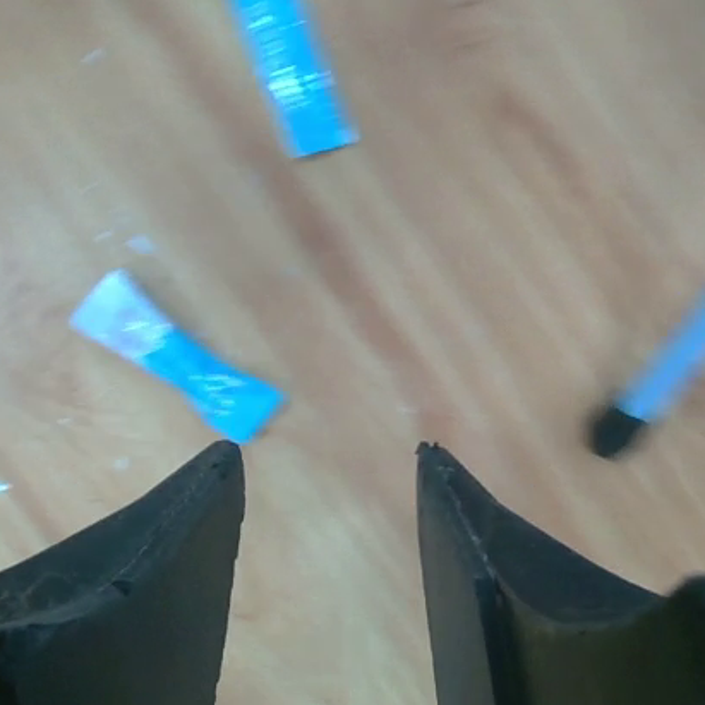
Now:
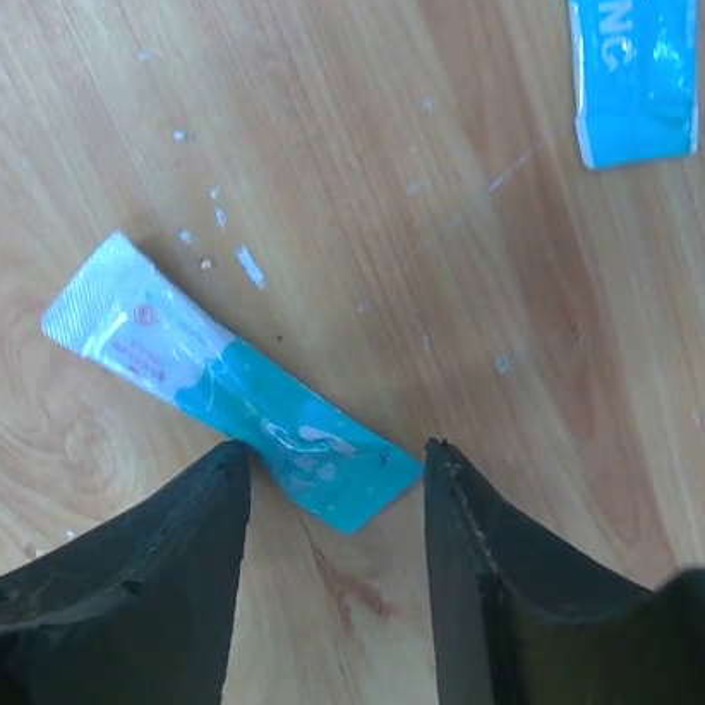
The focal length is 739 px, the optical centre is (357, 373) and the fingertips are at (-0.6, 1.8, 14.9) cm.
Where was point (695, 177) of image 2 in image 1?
[359, 152]
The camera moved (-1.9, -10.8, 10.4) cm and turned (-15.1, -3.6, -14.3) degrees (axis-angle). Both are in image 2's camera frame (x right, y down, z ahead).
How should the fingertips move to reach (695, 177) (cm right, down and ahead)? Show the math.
In image 1: (359, 152)
Lens distortion: small
Corrected for the turn = (359, 152) rotated by (15.1, 3.6, 14.3) degrees = (497, -69)
Disparity in y = -69 - 177 = -246 px
Pixels from centre = -69 - 373 = -442 px
Depth = (focal length · move down - pixels from centre · move ahead) / disparity = (739 · (-10.8) - (-442) · 10.4) / (-246) = (-7981.2 - (-4596.8)) / (-246) = -3384.4 / (-246) = 13.8 cm
Right of the camera = (x - centre x) · depth / focal length = (695 - 357) · 13.8 / 739 = 6.3 cm
Down from the camera = (y - centre y) · depth / focal length = (177 - 373) · 13.8 / 739 = -3.7 cm
Offset = (right, down, depth) - fingertips = (6.3, -3.7, 13.8) - (-0.6, 1.8, 14.9) = (6.9, -5.5, -1.1) cm
Between the fingers? no
